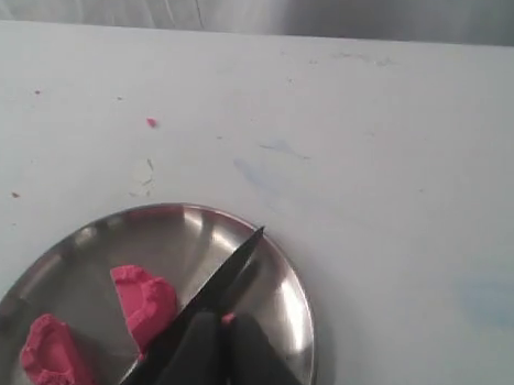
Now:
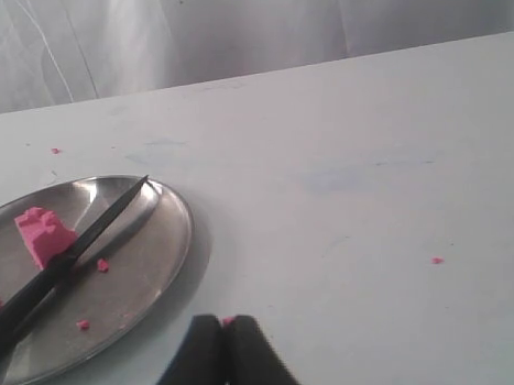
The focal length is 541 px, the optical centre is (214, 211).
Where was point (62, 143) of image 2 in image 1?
[160, 109]
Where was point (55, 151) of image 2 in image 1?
[152, 123]
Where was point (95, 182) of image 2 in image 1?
[199, 213]
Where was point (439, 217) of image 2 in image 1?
out of view
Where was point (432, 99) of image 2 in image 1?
out of view
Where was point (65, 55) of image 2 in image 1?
out of view
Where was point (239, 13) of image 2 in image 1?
out of view
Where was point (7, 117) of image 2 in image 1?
[95, 33]
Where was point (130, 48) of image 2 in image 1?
out of view
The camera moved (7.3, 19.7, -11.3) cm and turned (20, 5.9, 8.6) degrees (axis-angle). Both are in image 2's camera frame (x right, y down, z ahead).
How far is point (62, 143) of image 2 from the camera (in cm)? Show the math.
In image 1: (160, 109)
Lens distortion: small
Without the rotation = (160, 109) rotated by (-20, -5.9, -8.6) degrees = (102, 313)
Shift in y = 313 - 143 = 170 px
Pixels from centre = 313 - 211 = 102 px
Depth = (focal length * move down - pixels from centre * move ahead) / shift = (541 * 19.7 - 102 * (-11.3)) / 170 = (10657.7 - (-1152.6)) / 170 = 11810.3 / 170 = 69.5 cm
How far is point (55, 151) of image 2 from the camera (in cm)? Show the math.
In image 1: (152, 123)
Lens distortion: small
Without the rotation = (152, 123) rotated by (-20, -5.9, -8.6) degrees = (95, 328)
Shift in y = 328 - 151 = 177 px
Pixels from centre = 328 - 211 = 117 px
Depth = (focal length * move down - pixels from centre * move ahead) / shift = (541 * 19.7 - 117 * (-11.3)) / 177 = (10657.7 - (-1322.1)) / 177 = 11979.8 / 177 = 67.7 cm
